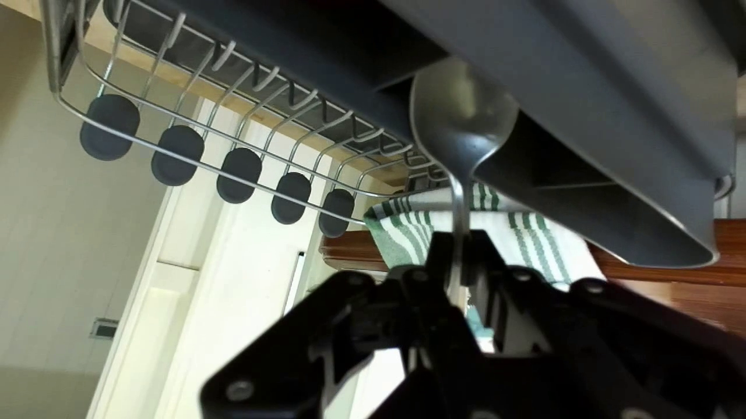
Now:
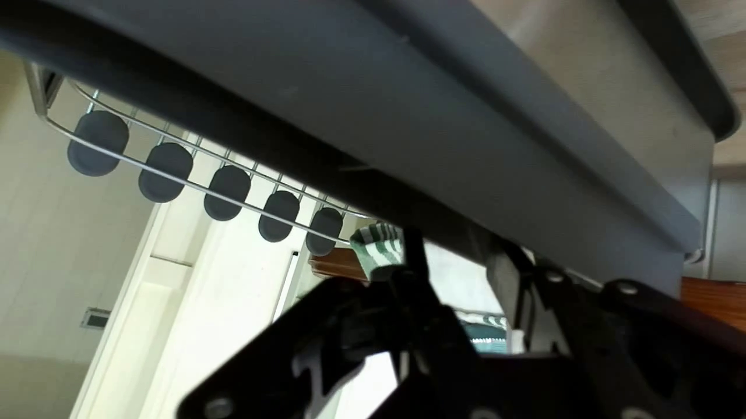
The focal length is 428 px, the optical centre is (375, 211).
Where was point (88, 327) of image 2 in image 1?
[97, 337]
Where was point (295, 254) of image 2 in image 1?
[301, 254]
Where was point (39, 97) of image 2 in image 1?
[56, 68]
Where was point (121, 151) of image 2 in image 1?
[133, 134]
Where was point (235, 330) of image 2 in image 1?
[245, 332]
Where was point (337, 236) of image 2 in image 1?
[349, 216]
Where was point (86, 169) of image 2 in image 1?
[99, 153]
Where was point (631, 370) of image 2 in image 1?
on the gripper
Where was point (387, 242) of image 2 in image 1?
[402, 215]
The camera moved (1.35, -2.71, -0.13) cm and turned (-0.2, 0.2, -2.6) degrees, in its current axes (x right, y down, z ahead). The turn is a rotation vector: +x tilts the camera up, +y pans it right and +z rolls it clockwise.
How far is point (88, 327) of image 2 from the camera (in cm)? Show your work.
In image 1: (97, 337)
Lens distortion: small
Without the rotation = (97, 337) rotated by (0.2, -0.2, 2.6) degrees = (90, 323)
Parallax in y = 323 - 327 = -4 px, too small to triangulate
Depth ≈ 239.3 cm
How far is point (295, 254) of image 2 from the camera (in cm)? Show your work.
In image 1: (301, 254)
Lens distortion: small
Without the rotation = (301, 254) rotated by (0.2, -0.2, 2.6) degrees = (298, 249)
Parallax in y = 249 - 254 = -5 px, too small to triangulate
Depth ≈ 201.1 cm
